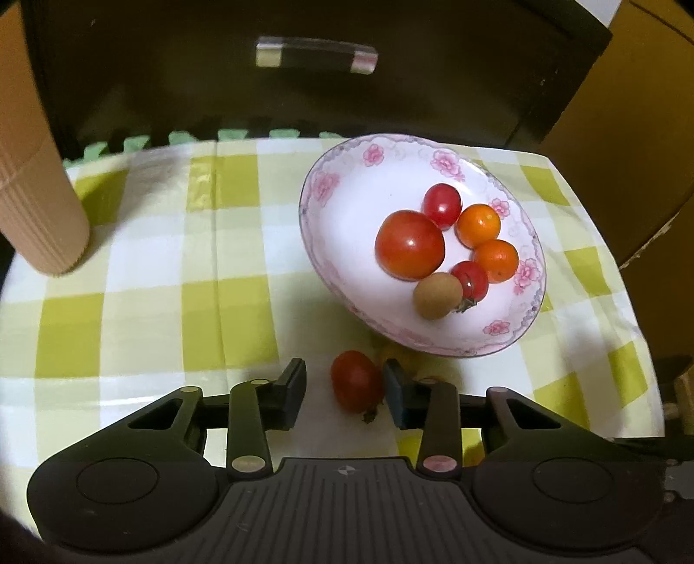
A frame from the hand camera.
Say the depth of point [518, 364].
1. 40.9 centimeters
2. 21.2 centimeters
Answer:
2
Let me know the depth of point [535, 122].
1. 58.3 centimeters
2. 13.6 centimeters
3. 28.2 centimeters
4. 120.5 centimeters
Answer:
3
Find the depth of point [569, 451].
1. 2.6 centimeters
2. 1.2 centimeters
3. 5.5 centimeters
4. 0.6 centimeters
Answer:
3
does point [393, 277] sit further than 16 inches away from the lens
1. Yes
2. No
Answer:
2
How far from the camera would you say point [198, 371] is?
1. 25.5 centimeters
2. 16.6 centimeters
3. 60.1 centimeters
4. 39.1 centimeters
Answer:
2
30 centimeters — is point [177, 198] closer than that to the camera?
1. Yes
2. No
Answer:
1
